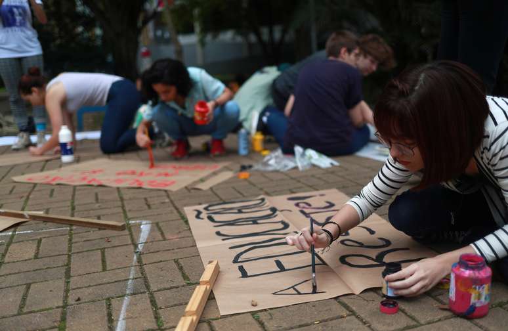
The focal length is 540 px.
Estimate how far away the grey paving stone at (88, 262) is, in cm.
223.4
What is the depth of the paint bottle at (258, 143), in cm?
479.7
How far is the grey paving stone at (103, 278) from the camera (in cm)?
207.4
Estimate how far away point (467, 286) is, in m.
1.578
